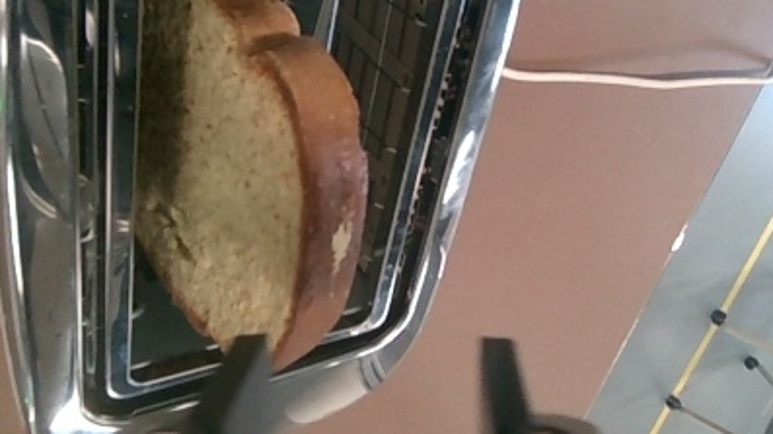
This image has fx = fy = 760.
Shift the hand to face the bread at pixel (244, 172): how much over and up or down? [cm]
Answer:
left: 3.6; up: 4.0
remaining fingertip advance to the bread at pixel (244, 172)? [cm]
Answer:
3.2
